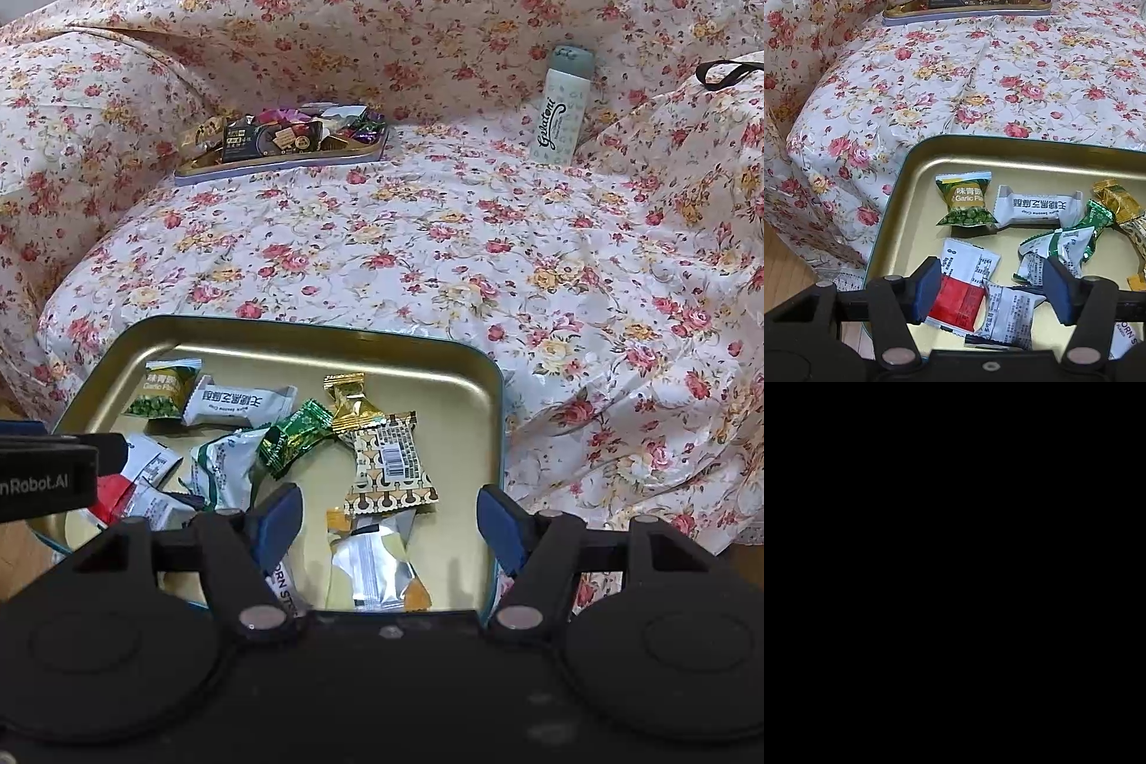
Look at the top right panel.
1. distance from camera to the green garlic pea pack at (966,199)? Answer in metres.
Approx. 0.271 m.
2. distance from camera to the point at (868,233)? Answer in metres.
Approx. 0.376 m.
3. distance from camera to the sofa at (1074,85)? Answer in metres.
Approx. 0.367 m.
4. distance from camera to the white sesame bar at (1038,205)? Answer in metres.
Approx. 0.267 m.
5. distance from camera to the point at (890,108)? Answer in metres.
Approx. 0.360 m.
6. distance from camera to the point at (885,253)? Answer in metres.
Approx. 0.266 m.
